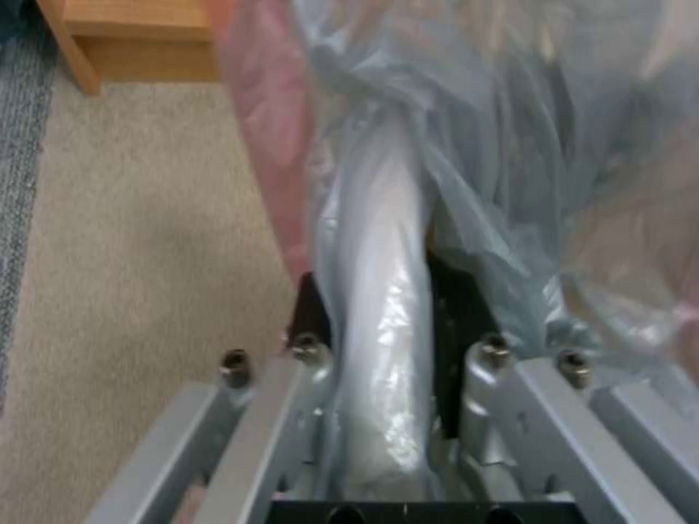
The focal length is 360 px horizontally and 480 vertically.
Q1. What depth does the camera see pixel (203, 308) at?
A1. 12.1 in

Q2. For this image, determine the depth of pixel (101, 327).
A2. 11.5 in

Q3. Pixel (97, 459) closer than 24 in to the lens?
A3. Yep

Q4. Roughly how far is pixel (144, 257) from pixel (101, 327) in the actual scene?
A4. 2.1 in

